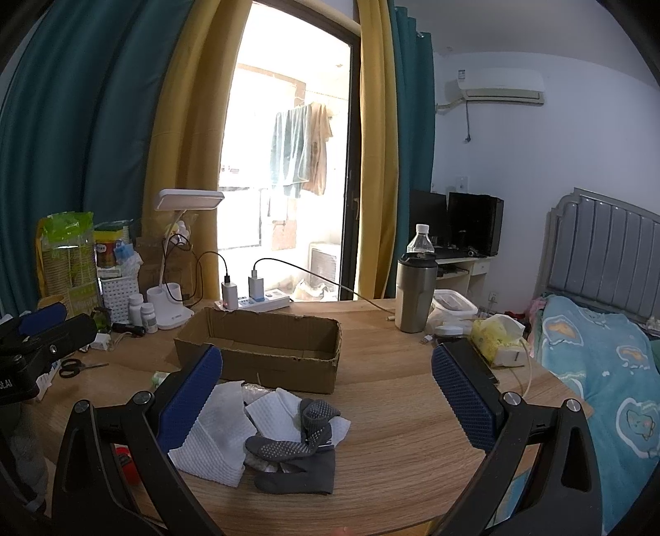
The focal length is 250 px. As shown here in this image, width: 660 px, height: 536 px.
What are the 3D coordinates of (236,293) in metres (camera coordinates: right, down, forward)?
(-0.206, 0.056, 0.557)

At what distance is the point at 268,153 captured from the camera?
6.176ft

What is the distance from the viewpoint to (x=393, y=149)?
1131 millimetres

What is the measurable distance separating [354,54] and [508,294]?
219.1cm

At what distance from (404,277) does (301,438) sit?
1.235 ft

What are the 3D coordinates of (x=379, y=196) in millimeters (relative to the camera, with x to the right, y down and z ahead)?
(245, -340, 1133)

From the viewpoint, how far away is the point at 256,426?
0.744 feet

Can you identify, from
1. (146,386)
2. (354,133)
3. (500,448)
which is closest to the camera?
(500,448)

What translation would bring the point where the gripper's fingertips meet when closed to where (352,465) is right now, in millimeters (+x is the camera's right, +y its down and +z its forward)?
(28, 185, 93)

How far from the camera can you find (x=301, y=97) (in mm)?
1725

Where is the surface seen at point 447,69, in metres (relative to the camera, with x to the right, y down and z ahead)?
(1.179, -1.954, 1.690)

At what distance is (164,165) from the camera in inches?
22.65

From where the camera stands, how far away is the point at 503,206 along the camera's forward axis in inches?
63.23

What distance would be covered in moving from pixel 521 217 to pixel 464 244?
600mm

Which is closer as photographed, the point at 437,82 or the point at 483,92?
the point at 483,92

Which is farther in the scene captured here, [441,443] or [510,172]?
[510,172]

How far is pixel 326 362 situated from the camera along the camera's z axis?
1.058 ft

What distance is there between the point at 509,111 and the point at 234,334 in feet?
8.339

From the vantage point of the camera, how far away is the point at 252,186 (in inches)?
74.80

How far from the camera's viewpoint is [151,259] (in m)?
0.528

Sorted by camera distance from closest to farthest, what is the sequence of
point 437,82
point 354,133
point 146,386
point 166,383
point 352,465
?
point 166,383 → point 352,465 → point 146,386 → point 354,133 → point 437,82

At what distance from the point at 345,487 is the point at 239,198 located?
2.026 metres

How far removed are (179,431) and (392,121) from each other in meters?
1.350

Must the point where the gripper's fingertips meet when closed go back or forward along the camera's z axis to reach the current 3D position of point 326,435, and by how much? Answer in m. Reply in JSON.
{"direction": "forward", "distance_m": 0.104}

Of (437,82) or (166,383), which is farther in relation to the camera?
(437,82)

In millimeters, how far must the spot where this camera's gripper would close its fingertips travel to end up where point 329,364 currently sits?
215

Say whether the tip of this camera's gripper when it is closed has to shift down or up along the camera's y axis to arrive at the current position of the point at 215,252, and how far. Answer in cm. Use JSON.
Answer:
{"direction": "up", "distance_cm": 8.9}
